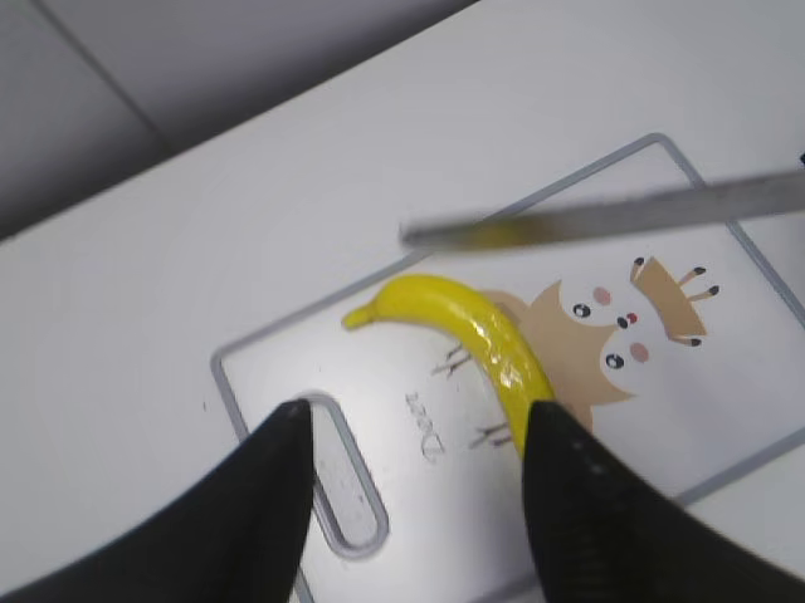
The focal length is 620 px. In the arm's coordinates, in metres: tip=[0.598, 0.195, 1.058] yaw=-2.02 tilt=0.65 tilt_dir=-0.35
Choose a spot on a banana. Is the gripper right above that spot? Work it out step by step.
Banana: pixel (437, 302)
Spot straight below the gripper: (440, 457)
Gap right in the image: about 0.000 m
Gap up in the image: about 0.093 m
Image right, in the arm's axes = (cos(yaw), sin(yaw)) = (cos(-2.02), sin(-2.02)) = (-0.434, -0.901)
Image up, in the arm's axes = (-sin(yaw), cos(yaw)) = (0.901, -0.434)
Move = gap right * image right + gap up * image up = 0.000 * (-0.434, -0.901) + 0.093 * (0.901, -0.434) = (0.084, -0.040) m
Goal = tip + move = (0.598, 0.195) + (0.084, -0.040) = (0.682, 0.155) m
Distance to move = sqrt(0.084^2 + (-0.040)^2) = 0.093 m
Lined up (within 0.02 m)? 0.093 >= 0.02, so no
